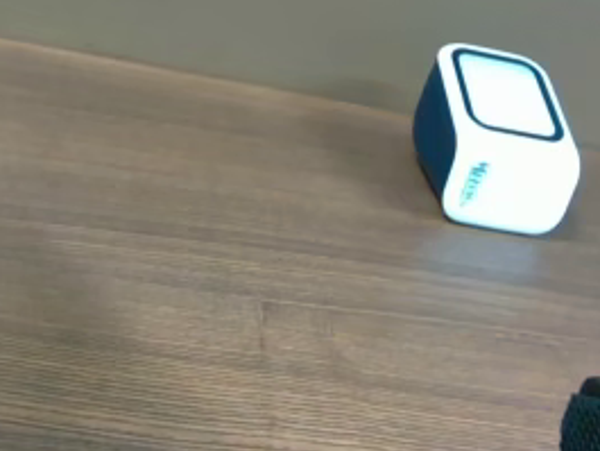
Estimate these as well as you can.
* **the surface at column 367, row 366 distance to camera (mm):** 381
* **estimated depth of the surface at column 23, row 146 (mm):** 452
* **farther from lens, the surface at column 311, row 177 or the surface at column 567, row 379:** surface at column 311, row 177
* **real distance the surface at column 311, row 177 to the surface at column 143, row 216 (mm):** 139
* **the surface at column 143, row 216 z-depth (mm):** 428
